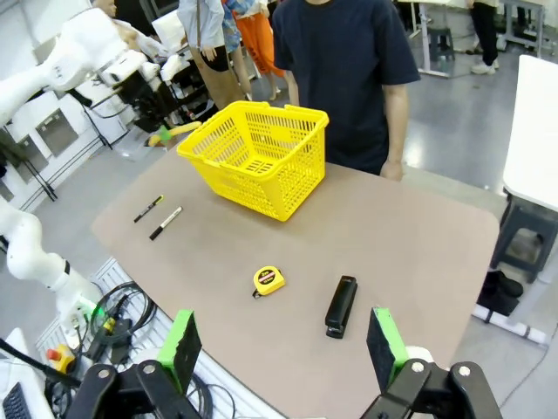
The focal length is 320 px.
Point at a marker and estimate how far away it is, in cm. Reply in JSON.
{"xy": [158, 231], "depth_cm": 89.9}
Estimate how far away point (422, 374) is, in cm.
8.6
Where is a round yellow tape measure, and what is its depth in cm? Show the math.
Position in the image: (268, 278)
Endpoints: (255, 286), (280, 273)
Size in the image = √((280 − 255)² + (286 − 273)²) = 28 px
Actual size ≈ 5.9 cm
Depth = focal length × actual size / size in the image = 320 × 5.9 / 28 = 67.4 cm
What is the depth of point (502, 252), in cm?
132.6
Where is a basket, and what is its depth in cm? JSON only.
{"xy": [258, 153], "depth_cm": 99.1}
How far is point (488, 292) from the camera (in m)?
1.257
